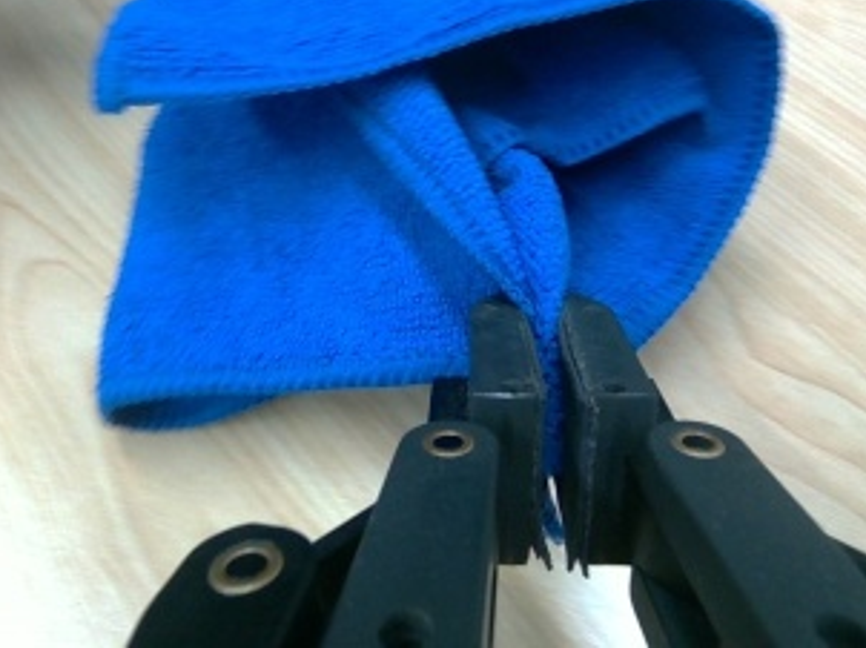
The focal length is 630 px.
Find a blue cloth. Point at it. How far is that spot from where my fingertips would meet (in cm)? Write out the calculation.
Where the fingertips would meet: at (529, 339), depth ~ 11.2 cm
Blue cloth: at (454, 133), depth ~ 10.2 cm
Ahead = object depth - fingertip depth = 10.2 - 11.2 = -1.0 cm
Right of the fingertips ~ -1.3 cm
Down from the fingertips ~ -3.4 cm
Total distance = sqrt(ahead**2 + right**2 + down**2) = sqrt((-1.0)**2 + (-1.3)**2 + (-3.4)**2) = 3.8 cm
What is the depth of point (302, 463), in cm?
13.9
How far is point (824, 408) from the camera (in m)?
0.14
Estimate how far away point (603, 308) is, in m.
0.10
